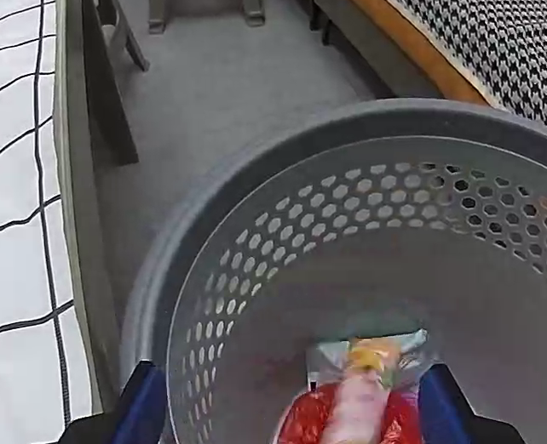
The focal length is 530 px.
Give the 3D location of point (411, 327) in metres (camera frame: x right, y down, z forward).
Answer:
(0.108, 0.083, 0.394)

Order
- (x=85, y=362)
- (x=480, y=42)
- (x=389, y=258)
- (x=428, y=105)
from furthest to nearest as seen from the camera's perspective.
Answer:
1. (x=480, y=42)
2. (x=389, y=258)
3. (x=428, y=105)
4. (x=85, y=362)

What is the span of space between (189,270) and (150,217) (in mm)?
929

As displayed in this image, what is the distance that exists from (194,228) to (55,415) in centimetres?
10.3

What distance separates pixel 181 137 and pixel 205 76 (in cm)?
25.2

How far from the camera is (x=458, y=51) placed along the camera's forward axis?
80.3 cm

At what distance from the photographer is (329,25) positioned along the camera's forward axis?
1478 mm

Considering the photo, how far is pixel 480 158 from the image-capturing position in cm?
27.3

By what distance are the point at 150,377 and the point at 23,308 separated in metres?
0.085

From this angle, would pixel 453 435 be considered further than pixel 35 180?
No

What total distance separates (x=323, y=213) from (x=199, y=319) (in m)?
0.101

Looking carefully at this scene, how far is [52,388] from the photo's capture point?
14.8 cm

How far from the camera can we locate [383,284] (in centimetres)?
35.5

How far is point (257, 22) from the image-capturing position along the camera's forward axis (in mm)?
1593

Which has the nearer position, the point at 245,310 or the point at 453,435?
the point at 453,435

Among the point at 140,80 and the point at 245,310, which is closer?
the point at 245,310

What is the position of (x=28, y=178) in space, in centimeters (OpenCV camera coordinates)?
(-10.3, -1.9, 20.2)

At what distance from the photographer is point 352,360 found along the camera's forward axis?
0.372m

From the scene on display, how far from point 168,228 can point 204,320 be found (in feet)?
0.165

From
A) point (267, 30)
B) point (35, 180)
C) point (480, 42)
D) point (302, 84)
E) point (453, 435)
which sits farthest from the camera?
point (267, 30)

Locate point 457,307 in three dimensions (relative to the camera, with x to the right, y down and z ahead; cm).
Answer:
(13.0, 6.0, 35.1)

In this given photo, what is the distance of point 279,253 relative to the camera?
296mm

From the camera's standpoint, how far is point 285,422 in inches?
13.70
